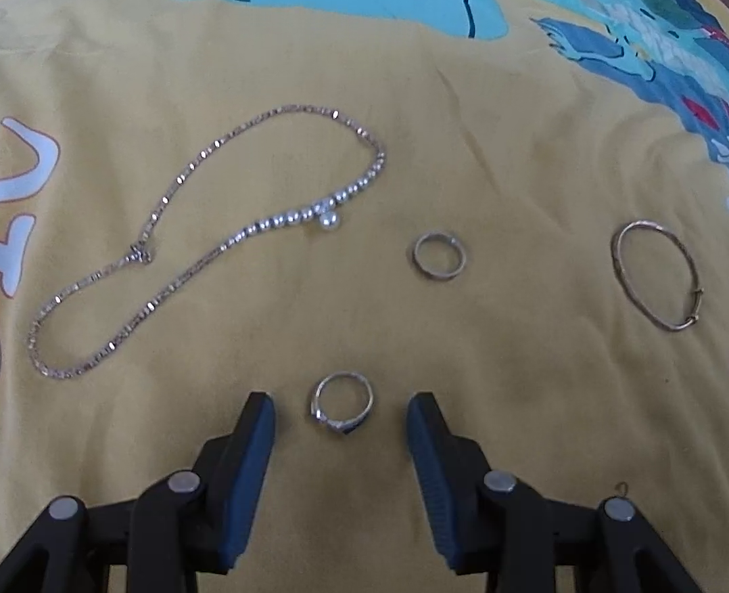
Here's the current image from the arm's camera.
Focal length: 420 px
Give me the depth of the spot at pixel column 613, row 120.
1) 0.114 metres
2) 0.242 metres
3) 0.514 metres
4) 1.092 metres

2)

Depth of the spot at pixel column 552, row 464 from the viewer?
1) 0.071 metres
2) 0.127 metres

2)

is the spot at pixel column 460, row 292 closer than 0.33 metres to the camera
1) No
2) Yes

2)

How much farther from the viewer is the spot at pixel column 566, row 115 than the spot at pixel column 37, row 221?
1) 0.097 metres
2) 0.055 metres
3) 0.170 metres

1)

